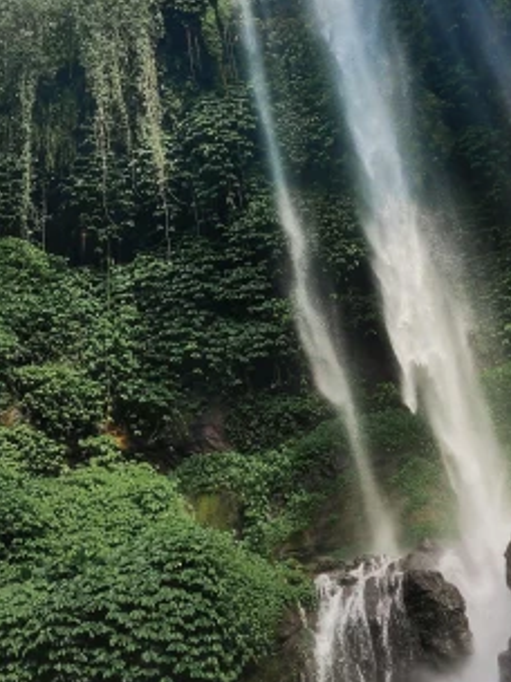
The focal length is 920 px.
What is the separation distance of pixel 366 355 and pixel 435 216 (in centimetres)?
284

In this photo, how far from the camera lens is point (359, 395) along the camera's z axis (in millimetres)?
15071

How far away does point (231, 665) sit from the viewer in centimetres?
983

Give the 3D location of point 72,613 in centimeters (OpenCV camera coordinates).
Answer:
(-204, 303, 1010)

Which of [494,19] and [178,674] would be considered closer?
[178,674]

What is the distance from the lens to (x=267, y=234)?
54.7 feet

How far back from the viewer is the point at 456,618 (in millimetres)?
9579

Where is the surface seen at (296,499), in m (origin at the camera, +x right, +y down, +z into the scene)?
(0.56, 2.22, 13.04)

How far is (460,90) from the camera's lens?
1727 centimetres

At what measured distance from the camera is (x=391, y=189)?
55.9 ft

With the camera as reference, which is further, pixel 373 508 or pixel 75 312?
pixel 75 312

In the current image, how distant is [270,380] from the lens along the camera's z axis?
15491 mm

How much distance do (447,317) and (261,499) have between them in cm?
455

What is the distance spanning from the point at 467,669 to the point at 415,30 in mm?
13027

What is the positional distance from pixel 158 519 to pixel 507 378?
5.42 meters

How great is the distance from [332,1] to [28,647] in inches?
587

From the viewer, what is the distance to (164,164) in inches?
694

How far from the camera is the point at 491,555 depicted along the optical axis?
11.1 meters

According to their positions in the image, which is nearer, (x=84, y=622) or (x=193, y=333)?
(x=84, y=622)

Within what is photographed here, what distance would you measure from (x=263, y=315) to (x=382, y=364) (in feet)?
7.11

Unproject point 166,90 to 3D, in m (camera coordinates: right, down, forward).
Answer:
(-1.83, -5.09, 18.79)

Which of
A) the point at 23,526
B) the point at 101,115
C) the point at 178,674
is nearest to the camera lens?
the point at 178,674

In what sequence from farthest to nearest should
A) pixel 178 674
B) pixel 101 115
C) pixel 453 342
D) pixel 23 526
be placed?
pixel 101 115 → pixel 453 342 → pixel 23 526 → pixel 178 674
